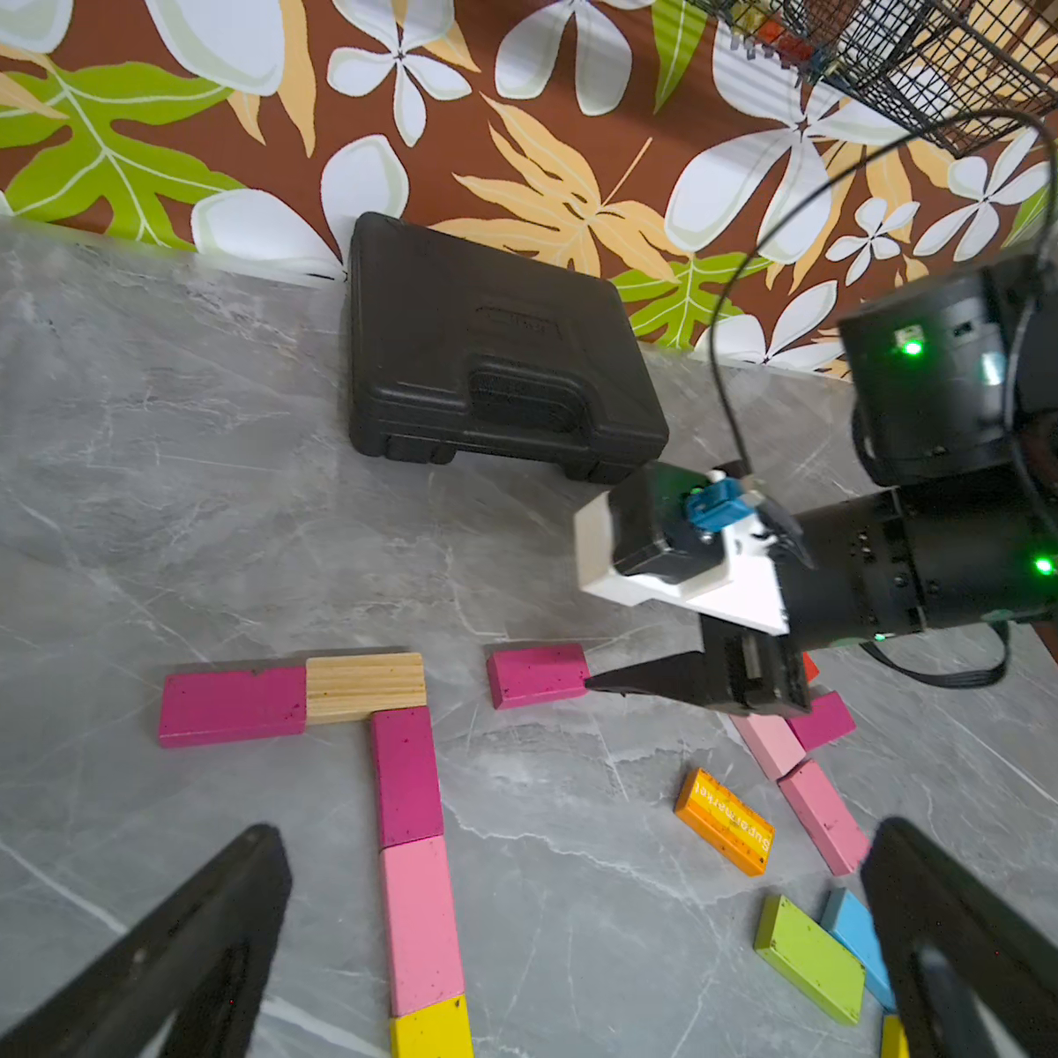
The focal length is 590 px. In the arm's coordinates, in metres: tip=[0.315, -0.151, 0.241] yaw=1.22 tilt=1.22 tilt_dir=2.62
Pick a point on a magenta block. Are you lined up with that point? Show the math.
Magenta block: pixel (234, 703)
Spot straight below the gripper: (349, 990)
Gap right in the image: about -0.080 m
Gap up in the image: about 0.099 m
Image right, in the arm's axes = (cos(yaw), sin(yaw)) = (cos(1.22), sin(1.22)) = (0.344, 0.939)
Image up, in the arm's axes = (-sin(yaw), cos(yaw)) = (-0.939, 0.344)
Move = gap right * image right + gap up * image up = -0.080 * (0.344, 0.939) + 0.099 * (-0.939, 0.344) = (-0.120, -0.041) m
Goal = tip + move = (0.315, -0.151) + (-0.120, -0.041) = (0.195, -0.192) m
Distance to move = sqrt((-0.120)^2 + (-0.041)^2) = 0.127 m
Lined up (within 0.02 m)? 0.127 >= 0.02, so no
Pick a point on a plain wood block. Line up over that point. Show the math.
Plain wood block: pixel (365, 686)
Spot straight below the gripper: (349, 990)
Gap right in the image: about -0.023 m, ignoring height (the point only appears right of the landing spot because of the viewpoint)
Gap up in the image: about 0.117 m
Image right, in the arm's axes = (cos(yaw), sin(yaw)) = (cos(1.22), sin(1.22)) = (0.344, 0.939)
Image up, in the arm's axes = (-sin(yaw), cos(yaw)) = (-0.939, 0.344)
Move = gap right * image right + gap up * image up = -0.023 * (0.344, 0.939) + 0.117 * (-0.939, 0.344) = (-0.118, 0.019) m
Goal = tip + move = (0.315, -0.151) + (-0.118, 0.019) = (0.197, -0.132) m
Distance to move = sqrt((-0.118)^2 + 0.019^2) = 0.120 m
Lined up before moving (within 0.02 m)? 0.120 >= 0.02, so no
